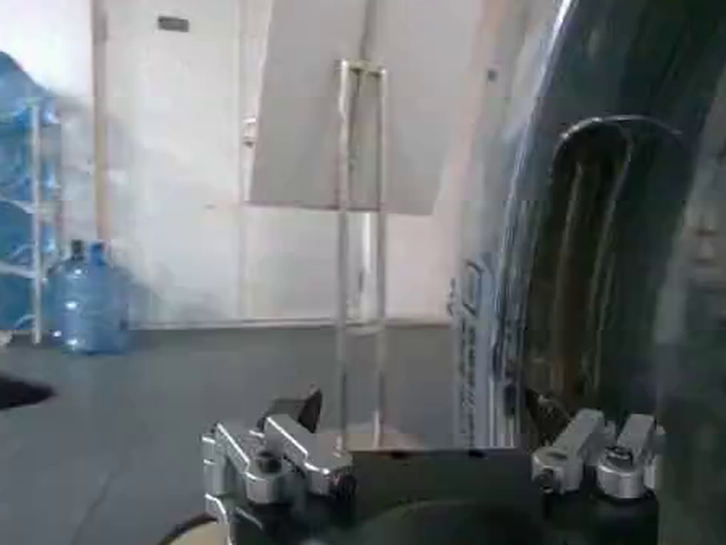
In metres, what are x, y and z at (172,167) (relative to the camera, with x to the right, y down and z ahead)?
(-0.987, -0.547, 2.871)

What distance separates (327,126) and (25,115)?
187.1cm

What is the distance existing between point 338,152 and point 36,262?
191.9 cm

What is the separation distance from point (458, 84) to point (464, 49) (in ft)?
0.30

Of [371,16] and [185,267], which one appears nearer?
[371,16]

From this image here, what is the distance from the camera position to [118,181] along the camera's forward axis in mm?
2822

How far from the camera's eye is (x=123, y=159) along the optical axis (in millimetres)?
2820

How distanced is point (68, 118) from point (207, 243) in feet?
2.91

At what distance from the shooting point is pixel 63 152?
9.031 ft

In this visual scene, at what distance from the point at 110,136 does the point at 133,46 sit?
470 mm

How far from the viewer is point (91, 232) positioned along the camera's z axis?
2.81 m

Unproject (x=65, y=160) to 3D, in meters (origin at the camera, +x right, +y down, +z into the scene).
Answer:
(-1.466, -0.551, 2.757)

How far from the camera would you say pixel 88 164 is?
2.78 meters

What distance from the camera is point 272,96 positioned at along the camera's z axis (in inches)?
49.99

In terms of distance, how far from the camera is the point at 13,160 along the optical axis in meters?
2.50

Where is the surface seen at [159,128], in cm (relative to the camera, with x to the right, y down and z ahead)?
(-104.4, -74.1, 284.4)

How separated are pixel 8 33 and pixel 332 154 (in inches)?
87.46

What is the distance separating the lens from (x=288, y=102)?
1286mm

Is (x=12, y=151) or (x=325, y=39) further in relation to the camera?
(x=12, y=151)

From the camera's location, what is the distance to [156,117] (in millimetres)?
2836
